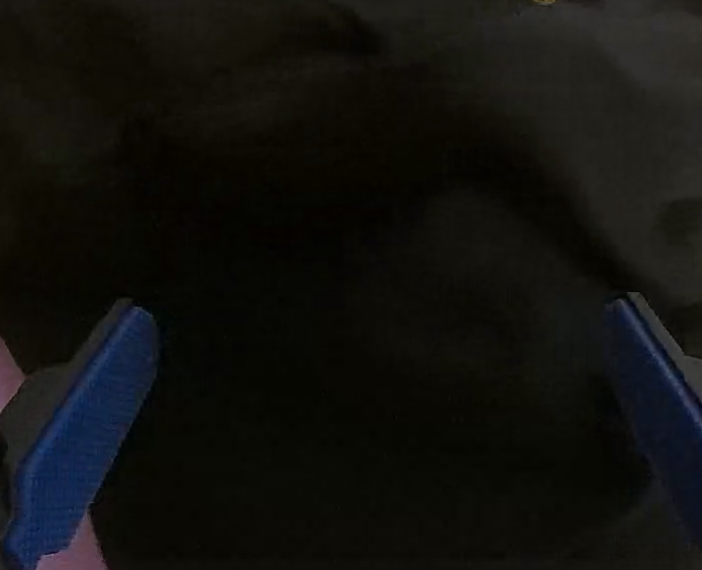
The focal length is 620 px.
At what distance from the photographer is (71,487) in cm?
8.2

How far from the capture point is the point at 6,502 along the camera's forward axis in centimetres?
6.8

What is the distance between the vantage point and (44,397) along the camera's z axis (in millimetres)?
84

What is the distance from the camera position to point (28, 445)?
0.245 ft

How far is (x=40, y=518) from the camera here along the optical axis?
0.071m

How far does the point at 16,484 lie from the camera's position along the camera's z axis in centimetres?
6.9

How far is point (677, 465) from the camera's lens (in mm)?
82
